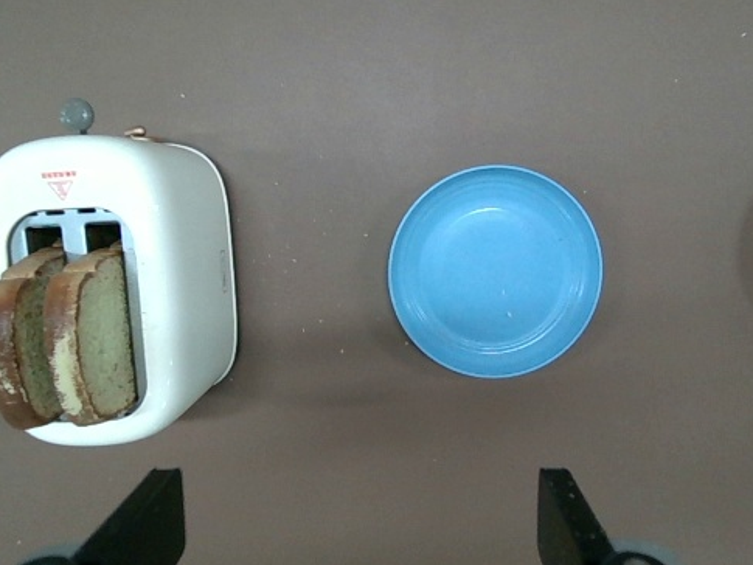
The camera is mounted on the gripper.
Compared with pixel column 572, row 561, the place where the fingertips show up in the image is higher.
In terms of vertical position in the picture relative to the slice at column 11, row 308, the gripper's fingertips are further down.
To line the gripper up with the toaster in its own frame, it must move 8.2 cm up.
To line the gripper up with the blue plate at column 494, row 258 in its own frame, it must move 2.1 cm up.
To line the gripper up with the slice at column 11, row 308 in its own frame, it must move 1.2 cm up.
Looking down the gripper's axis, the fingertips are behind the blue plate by 41.2 cm.
